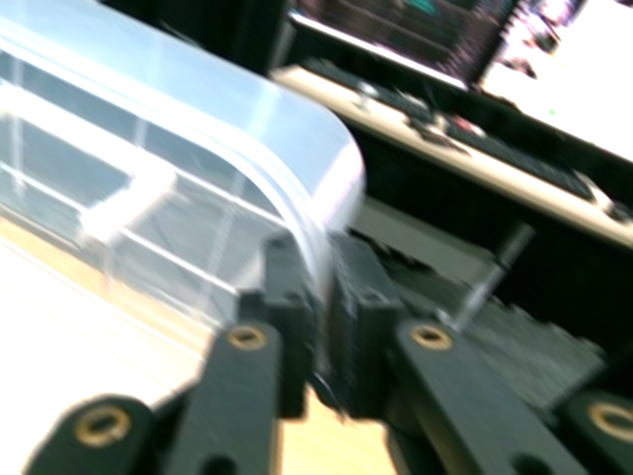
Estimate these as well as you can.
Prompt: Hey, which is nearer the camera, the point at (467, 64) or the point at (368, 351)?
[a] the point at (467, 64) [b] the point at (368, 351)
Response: b

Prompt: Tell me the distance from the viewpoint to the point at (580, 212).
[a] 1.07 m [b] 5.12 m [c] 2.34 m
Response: a

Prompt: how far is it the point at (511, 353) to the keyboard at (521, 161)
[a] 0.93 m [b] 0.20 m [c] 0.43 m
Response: a

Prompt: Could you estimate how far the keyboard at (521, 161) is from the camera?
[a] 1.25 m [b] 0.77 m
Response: a

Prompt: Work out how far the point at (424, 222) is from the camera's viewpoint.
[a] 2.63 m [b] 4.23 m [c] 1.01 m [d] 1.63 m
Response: d

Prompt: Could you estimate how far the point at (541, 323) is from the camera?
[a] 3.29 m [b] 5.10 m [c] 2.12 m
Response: c

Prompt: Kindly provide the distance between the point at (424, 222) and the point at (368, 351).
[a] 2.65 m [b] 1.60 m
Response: b

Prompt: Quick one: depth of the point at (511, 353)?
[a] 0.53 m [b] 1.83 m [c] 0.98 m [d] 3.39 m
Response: b

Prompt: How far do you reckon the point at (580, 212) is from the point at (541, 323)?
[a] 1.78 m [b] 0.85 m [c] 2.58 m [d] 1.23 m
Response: d

